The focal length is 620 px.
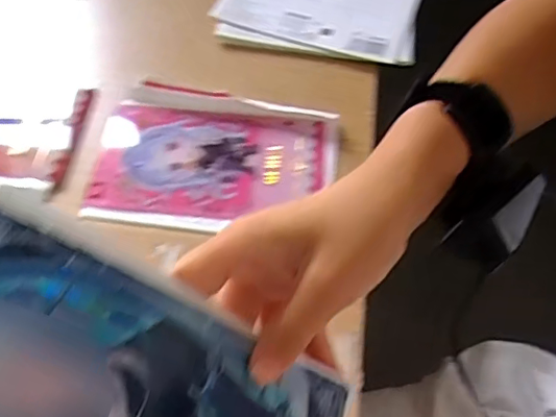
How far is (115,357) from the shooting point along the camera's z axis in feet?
0.77

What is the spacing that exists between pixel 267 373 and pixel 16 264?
0.11 m

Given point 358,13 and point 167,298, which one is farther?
point 358,13

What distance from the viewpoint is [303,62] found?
0.56 metres

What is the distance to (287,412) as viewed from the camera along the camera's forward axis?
26.5 centimetres

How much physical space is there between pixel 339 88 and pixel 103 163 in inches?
9.28

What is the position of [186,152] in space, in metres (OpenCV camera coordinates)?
(-0.072, -0.043, 0.479)

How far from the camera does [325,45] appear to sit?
57.1 centimetres

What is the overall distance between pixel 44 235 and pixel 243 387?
0.10 meters

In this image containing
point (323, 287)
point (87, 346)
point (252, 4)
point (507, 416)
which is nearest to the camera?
point (87, 346)

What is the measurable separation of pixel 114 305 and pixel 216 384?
0.174ft

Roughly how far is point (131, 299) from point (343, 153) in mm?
281

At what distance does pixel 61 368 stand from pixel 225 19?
1.401 feet

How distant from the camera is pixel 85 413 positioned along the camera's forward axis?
22.2cm

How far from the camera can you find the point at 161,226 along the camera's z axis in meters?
0.44

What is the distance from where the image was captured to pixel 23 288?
0.748 ft

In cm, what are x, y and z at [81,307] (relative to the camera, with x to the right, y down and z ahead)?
(-7.5, 3.8, 23.7)

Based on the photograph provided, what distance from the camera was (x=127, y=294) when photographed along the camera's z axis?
24.7 cm

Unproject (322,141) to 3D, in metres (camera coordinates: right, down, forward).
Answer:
(0.036, -0.054, 0.496)

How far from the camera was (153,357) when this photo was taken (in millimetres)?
244

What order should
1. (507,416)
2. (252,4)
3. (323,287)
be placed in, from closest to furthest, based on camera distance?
(323,287)
(507,416)
(252,4)

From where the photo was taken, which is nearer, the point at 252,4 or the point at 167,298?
the point at 167,298
